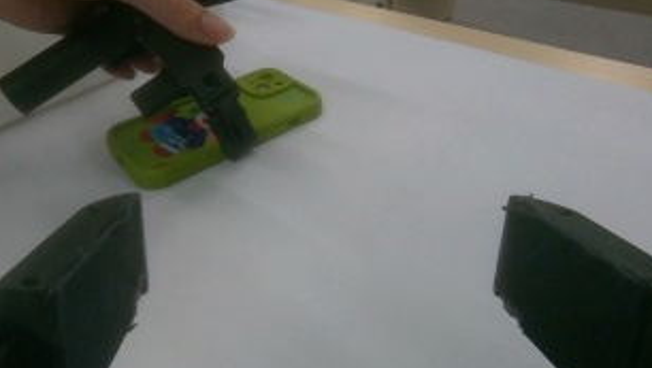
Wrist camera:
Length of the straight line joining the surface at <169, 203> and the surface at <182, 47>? 9.4 centimeters.
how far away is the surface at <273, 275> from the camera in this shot 23.9 centimeters.
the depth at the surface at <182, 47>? 25.4 centimeters.
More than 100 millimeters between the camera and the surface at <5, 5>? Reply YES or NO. YES.
